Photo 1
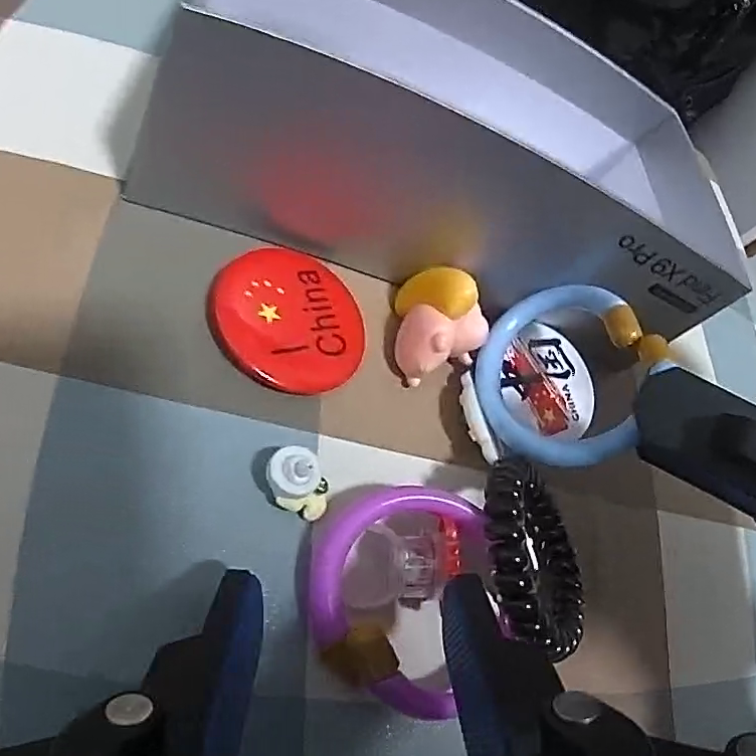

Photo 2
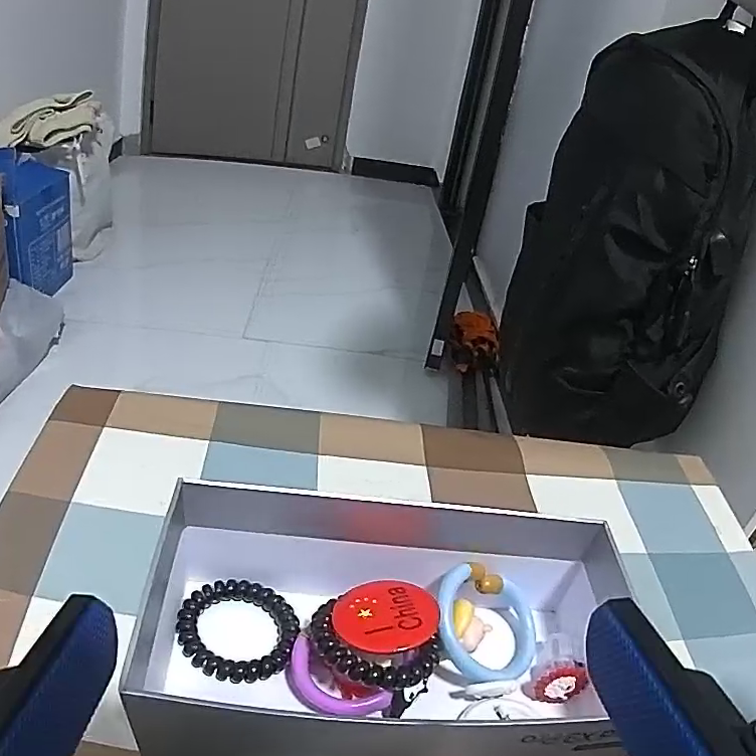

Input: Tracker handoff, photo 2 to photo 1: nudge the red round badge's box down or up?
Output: up
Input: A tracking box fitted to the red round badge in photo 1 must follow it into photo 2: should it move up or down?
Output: down
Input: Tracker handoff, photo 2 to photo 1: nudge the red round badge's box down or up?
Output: up
